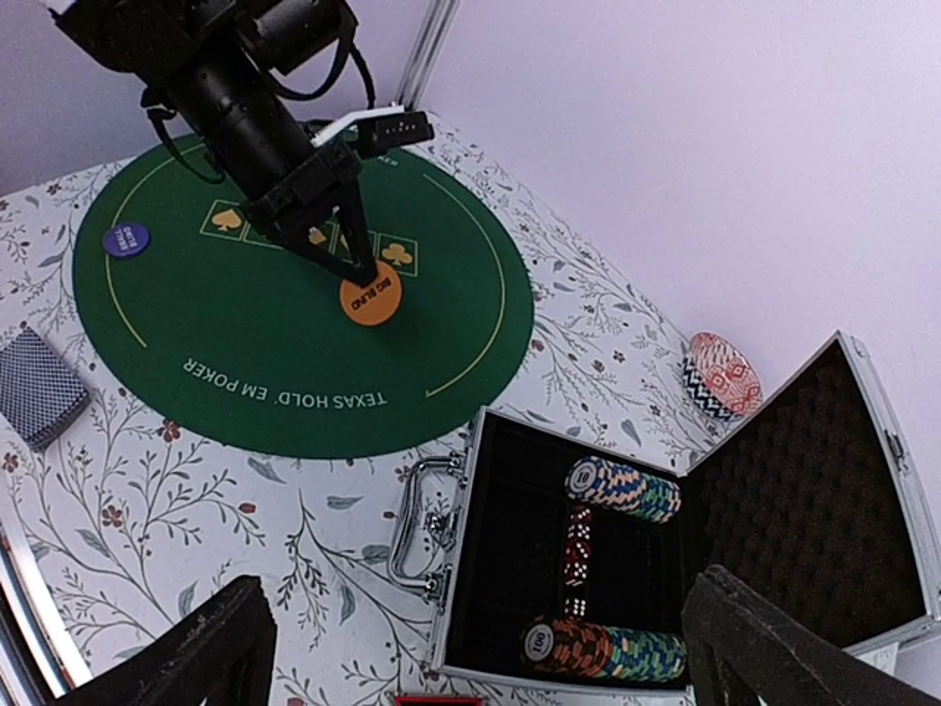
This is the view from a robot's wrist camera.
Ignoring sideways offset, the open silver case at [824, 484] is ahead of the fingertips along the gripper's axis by 15 cm.
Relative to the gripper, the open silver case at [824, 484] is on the right.
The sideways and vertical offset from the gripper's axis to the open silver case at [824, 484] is 24 cm right and 11 cm down.
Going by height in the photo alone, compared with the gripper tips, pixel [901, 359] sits higher.
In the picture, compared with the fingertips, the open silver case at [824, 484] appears higher.
